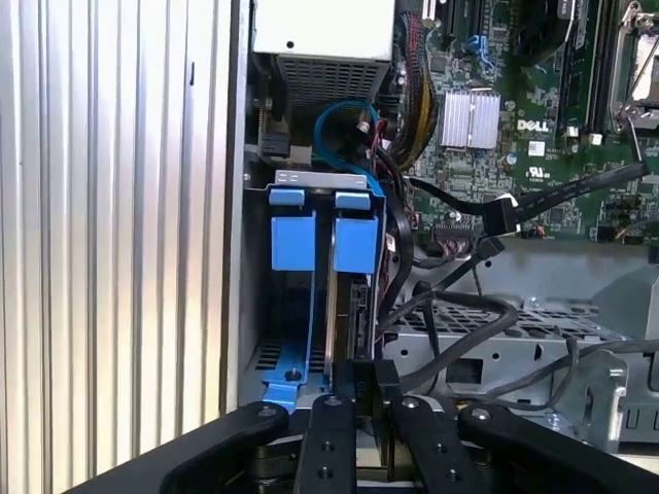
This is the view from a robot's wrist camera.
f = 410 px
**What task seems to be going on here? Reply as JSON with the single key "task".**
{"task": "working on parts inside an open computer with a gripper"}

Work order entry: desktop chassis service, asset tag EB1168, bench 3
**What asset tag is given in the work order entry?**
EB1168

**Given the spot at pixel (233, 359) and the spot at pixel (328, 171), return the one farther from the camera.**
spot at pixel (328, 171)

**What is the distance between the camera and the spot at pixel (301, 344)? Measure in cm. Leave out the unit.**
29.5

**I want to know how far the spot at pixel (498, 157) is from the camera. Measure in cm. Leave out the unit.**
33.1

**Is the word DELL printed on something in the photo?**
Yes, the word DELL is printed in white at the upper right.

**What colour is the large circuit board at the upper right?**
The circuit board is green.

